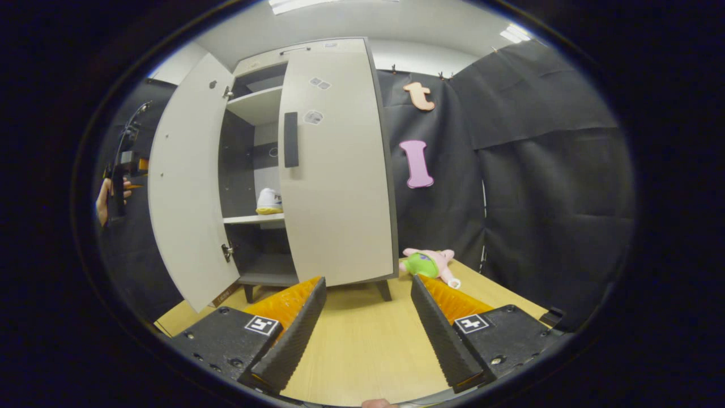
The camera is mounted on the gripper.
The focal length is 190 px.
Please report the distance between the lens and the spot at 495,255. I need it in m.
I'd estimate 0.939 m.
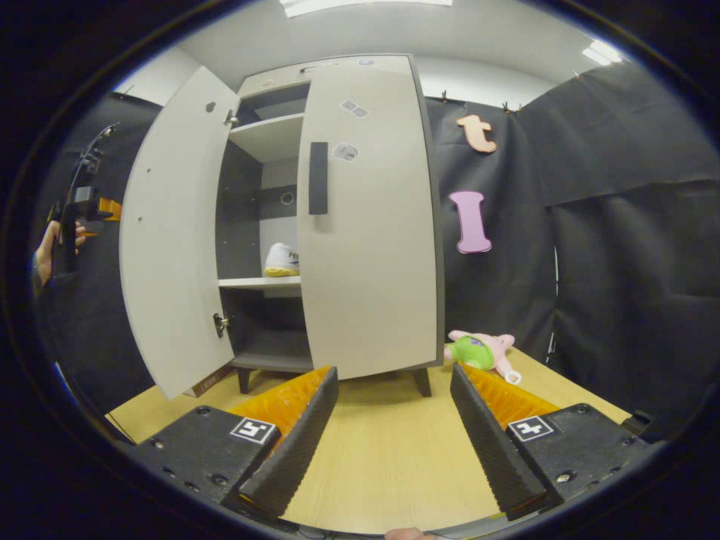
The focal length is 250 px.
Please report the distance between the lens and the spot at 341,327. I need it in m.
I'd estimate 0.440 m.
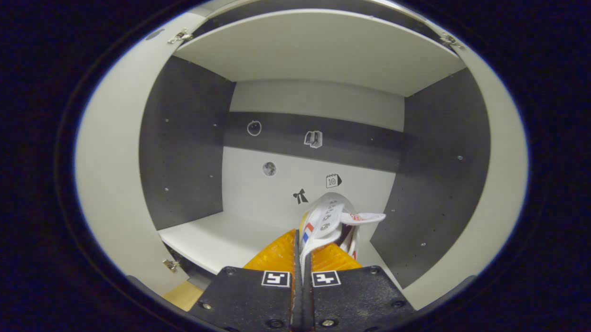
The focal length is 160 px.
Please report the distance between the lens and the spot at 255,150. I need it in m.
I'd estimate 0.398 m.
